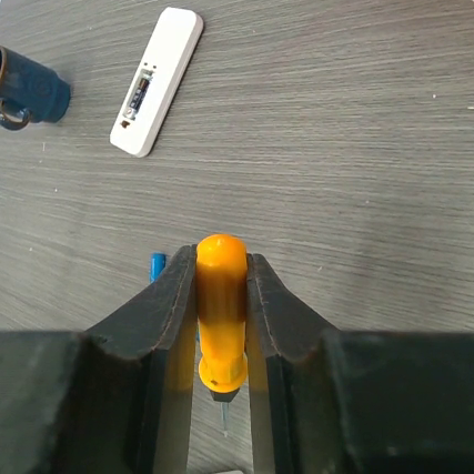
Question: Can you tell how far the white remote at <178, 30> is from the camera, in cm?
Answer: Somewhere near 36.6 centimeters.

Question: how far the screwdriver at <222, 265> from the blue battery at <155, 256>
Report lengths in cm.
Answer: About 22.7 centimeters.

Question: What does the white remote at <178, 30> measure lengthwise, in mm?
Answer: Looks like 130 millimeters.

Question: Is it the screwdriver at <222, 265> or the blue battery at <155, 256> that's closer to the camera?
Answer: The screwdriver is the nearer one.

